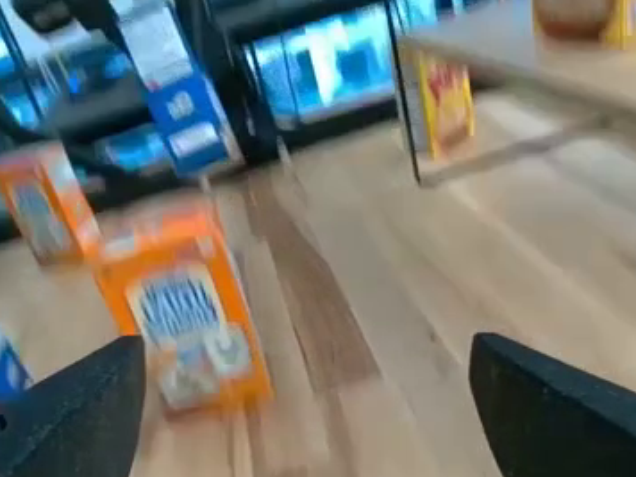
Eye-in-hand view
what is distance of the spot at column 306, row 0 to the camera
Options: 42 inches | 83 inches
42 inches
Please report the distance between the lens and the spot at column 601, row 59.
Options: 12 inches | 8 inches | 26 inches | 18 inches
12 inches
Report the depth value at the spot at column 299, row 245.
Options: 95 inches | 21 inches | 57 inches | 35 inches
21 inches
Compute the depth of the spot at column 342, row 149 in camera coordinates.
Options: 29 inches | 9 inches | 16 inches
29 inches
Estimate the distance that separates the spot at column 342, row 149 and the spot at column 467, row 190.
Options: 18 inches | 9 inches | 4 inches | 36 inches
9 inches
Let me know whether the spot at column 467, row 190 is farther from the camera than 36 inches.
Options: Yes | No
No
